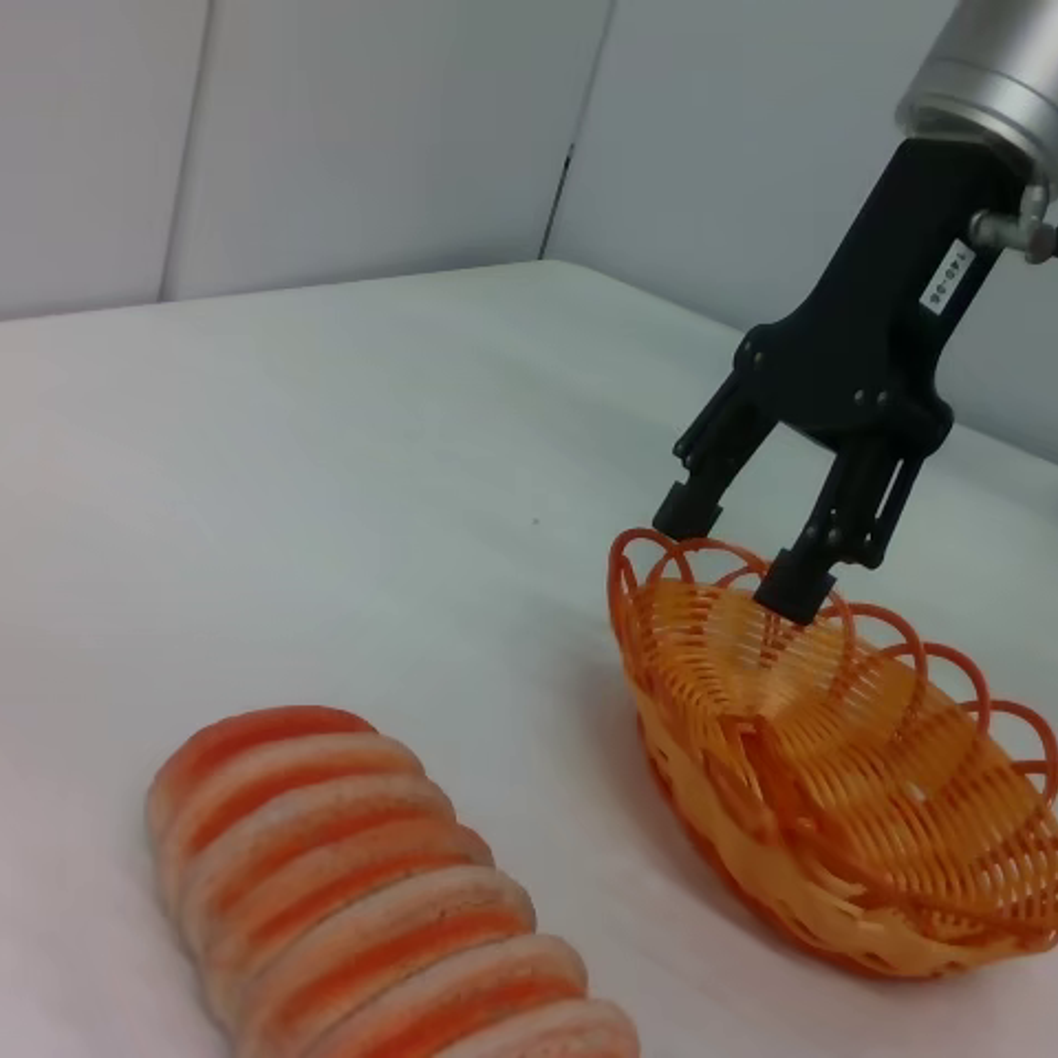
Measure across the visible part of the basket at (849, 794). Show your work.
Physical size ~ 15.9 cm
Edges: (609, 585), (1056, 940)
Size in the image = sqrt((1056 - 609)**2 + (940 - 585)**2) = 571 px
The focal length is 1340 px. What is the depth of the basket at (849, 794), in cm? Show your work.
Depth = focal length * physical size / size in the image = 1340 * 15.9 / 571 = 37.3 cm
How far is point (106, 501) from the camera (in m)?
0.424
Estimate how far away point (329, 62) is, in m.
0.633
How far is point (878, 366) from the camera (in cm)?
36.6
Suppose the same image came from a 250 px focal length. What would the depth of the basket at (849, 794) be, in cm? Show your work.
Depth = focal length * physical size / size in the image = 250 * 15.9 / 571 = 7.0 cm
